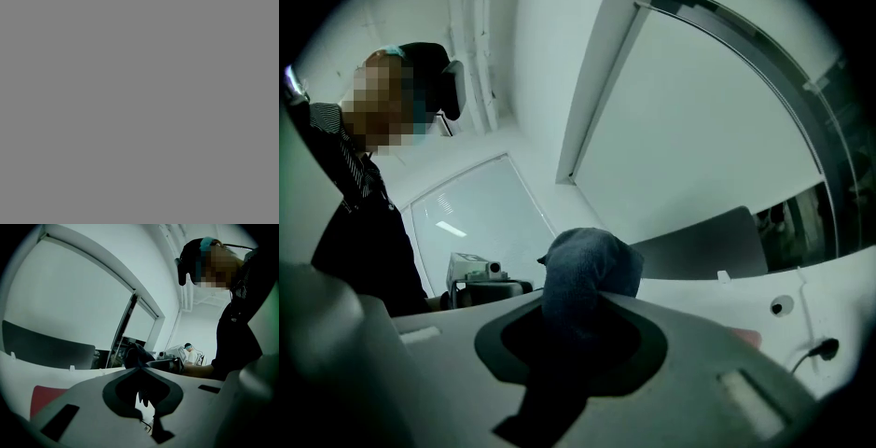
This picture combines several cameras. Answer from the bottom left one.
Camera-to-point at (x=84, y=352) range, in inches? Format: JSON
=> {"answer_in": 15.6}
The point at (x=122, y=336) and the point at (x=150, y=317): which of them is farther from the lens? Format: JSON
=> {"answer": "point at (x=150, y=317)"}
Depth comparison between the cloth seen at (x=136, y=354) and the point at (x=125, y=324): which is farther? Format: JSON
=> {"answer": "point at (x=125, y=324)"}
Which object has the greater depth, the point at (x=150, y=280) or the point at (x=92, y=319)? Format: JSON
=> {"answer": "point at (x=150, y=280)"}
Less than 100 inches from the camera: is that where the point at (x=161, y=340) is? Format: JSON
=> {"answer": true}
